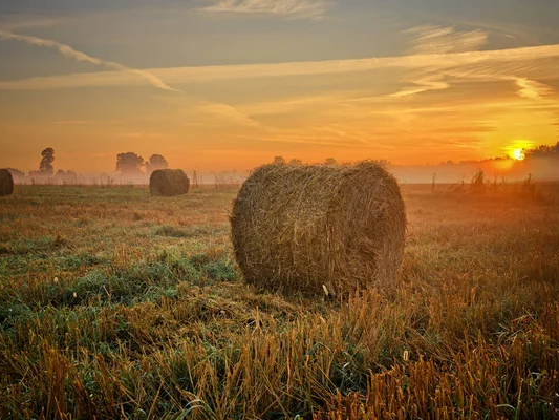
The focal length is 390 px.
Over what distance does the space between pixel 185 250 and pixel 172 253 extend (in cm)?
98

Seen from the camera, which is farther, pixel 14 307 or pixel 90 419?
pixel 14 307

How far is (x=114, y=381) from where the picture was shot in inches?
130

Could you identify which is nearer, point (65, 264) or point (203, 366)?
point (203, 366)

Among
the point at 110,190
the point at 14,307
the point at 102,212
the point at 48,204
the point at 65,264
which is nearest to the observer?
the point at 14,307

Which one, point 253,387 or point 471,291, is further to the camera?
point 471,291

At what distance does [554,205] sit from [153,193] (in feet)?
96.3

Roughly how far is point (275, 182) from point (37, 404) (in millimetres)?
5442

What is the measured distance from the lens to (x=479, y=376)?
3335 mm

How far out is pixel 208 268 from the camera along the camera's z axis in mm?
8450

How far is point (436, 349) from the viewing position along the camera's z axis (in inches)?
168

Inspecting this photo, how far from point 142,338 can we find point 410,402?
3.23 meters

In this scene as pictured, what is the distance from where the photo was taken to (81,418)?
3059mm

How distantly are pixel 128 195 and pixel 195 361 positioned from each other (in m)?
30.8

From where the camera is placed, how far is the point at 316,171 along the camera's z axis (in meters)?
7.60

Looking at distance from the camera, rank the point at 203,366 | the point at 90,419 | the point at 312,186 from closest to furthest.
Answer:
the point at 90,419
the point at 203,366
the point at 312,186

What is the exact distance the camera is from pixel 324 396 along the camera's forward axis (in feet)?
11.4

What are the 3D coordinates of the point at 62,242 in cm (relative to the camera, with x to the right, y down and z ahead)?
(-622, 92, 1113)

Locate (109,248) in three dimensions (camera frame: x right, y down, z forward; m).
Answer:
(-4.61, 1.04, 10.55)

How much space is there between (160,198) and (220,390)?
91.2 feet

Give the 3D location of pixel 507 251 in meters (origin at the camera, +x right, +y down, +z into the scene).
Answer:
(5.95, 1.08, 10.31)

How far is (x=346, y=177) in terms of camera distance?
742cm

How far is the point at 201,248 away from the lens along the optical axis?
10.2 m
